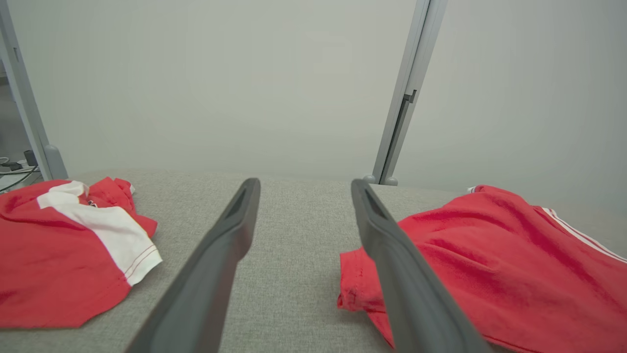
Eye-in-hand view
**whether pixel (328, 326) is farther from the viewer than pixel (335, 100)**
no

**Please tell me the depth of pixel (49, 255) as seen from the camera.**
roughly 0.189 metres

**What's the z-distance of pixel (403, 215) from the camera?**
roughly 0.343 metres

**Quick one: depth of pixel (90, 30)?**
roughly 0.557 metres

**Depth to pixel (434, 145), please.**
roughly 0.710 metres

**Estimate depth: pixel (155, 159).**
roughly 0.716 metres

